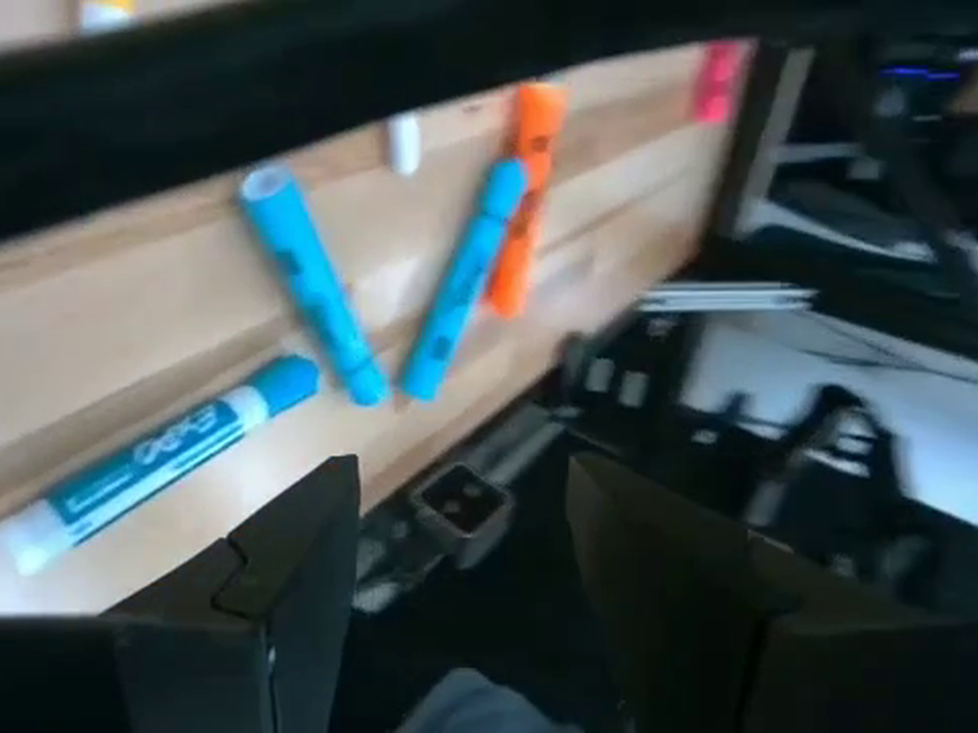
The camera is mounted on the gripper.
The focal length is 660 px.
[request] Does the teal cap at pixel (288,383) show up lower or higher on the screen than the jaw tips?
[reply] higher
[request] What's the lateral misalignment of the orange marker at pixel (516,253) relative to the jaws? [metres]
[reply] right: 0.045 metres
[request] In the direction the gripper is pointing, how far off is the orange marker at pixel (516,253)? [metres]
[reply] 0.249 metres
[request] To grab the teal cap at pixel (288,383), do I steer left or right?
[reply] left
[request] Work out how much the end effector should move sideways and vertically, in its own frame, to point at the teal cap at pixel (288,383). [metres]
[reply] left: 0.056 metres, down: 0.033 metres
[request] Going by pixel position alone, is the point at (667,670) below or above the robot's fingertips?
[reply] below
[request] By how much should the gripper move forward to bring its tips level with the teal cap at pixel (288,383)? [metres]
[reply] 0.135 metres
